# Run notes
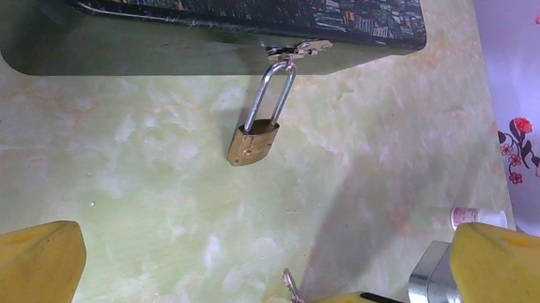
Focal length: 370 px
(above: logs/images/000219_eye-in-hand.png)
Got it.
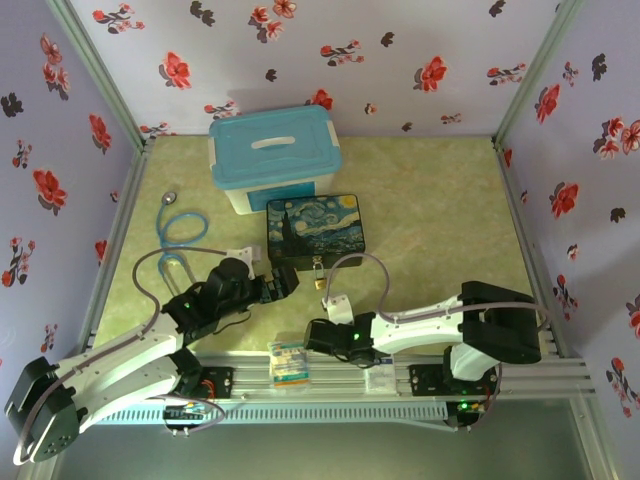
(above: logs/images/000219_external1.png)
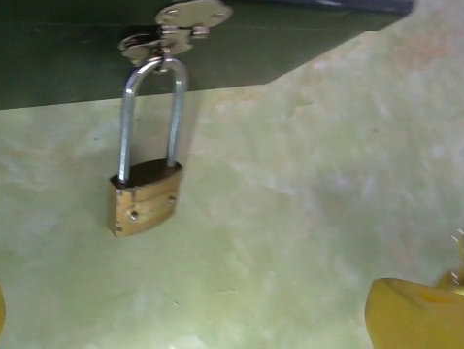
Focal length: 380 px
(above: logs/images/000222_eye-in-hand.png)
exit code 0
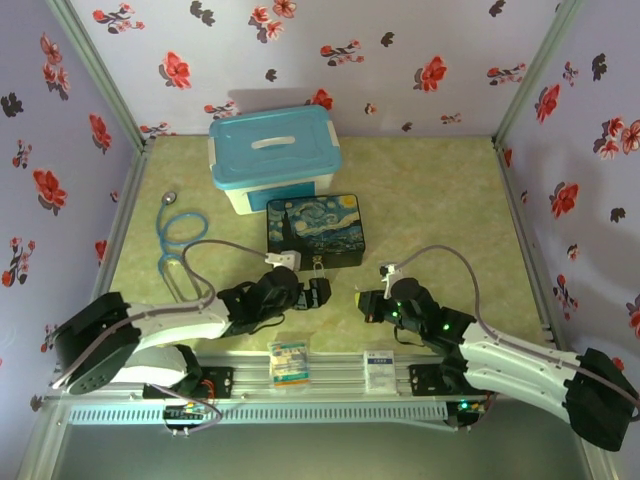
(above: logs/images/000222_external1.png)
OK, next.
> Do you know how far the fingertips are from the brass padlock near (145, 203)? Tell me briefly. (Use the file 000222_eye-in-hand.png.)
5.4 cm from the fingertips.
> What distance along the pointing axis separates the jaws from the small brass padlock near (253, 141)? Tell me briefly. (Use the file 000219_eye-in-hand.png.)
11.2 cm from the fingertips.
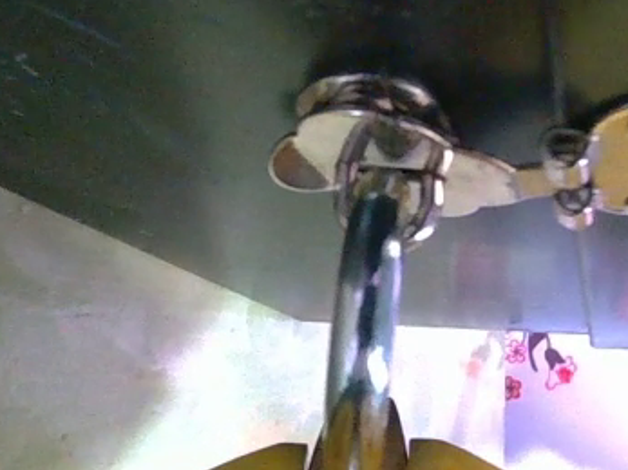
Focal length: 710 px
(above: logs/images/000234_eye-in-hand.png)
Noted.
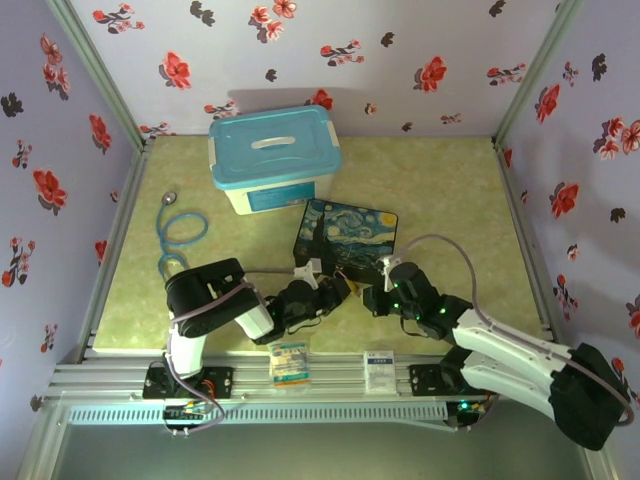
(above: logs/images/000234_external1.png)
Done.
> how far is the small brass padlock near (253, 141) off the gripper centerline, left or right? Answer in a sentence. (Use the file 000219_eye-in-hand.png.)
It's 0.9 cm left.
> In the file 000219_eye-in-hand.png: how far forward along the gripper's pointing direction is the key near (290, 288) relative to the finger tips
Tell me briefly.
About 8.7 cm.
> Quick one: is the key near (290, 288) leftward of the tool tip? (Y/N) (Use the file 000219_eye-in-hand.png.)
N
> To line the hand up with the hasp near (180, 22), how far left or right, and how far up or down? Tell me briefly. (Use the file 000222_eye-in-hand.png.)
0.2 cm left and 5.3 cm up, roughly.
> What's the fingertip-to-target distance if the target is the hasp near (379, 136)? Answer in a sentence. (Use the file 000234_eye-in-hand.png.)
That's about 4.9 cm.
